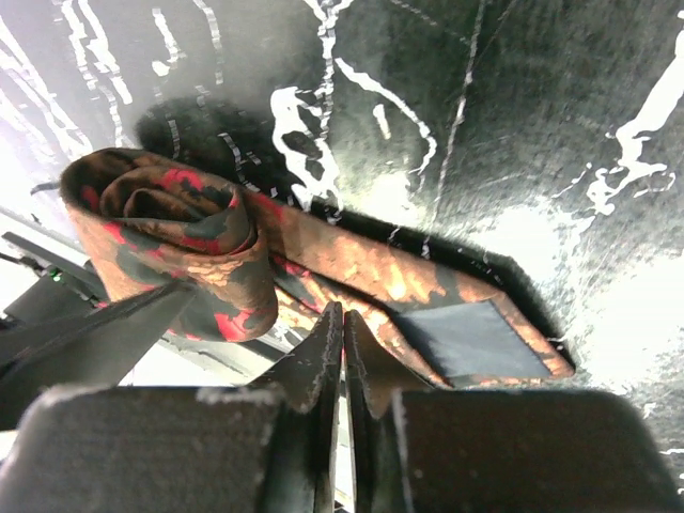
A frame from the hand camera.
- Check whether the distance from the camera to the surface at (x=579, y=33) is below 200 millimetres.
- yes
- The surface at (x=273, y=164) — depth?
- 166 millimetres or so.
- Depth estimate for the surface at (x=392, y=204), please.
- 151 millimetres, roughly.
